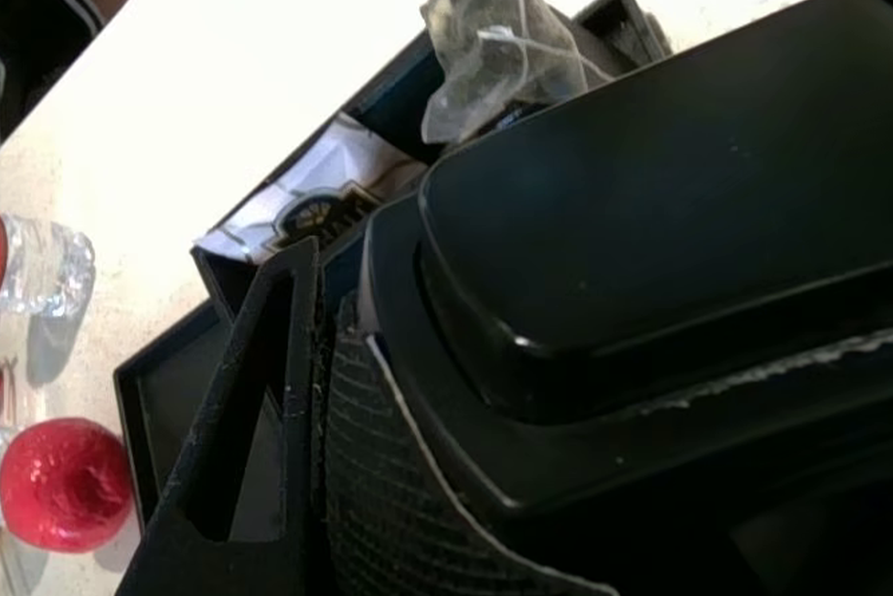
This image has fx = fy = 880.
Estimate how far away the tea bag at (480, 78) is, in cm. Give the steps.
Actual size ≈ 5.1 cm
Opposite edges: (422, 139), (551, 6)
Apparent size = √((551 − 422)² + (139 − 6)²) = 185 px
Distance from the camera = focal length × actual size / apparent size = 880 × 5.1 / 185 = 24.3 cm
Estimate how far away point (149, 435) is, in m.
0.521
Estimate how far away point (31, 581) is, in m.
0.608
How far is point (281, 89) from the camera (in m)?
0.467
